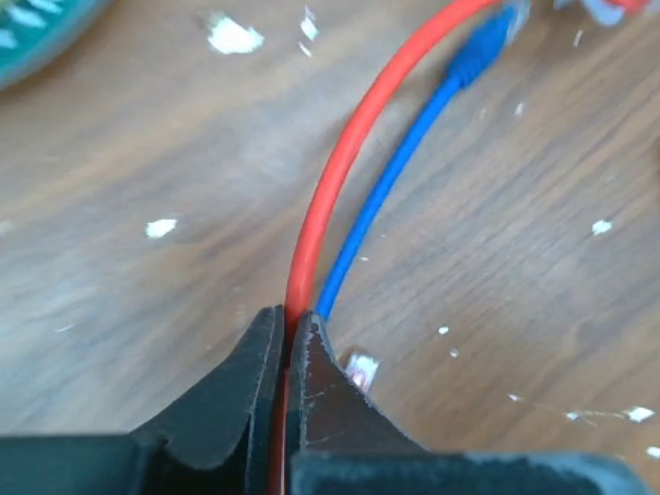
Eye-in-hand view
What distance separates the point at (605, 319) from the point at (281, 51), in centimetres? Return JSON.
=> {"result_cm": 17.7}
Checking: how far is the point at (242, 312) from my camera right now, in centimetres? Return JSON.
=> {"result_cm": 23.2}
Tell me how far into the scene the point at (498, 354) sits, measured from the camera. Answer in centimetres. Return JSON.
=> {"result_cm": 24.7}
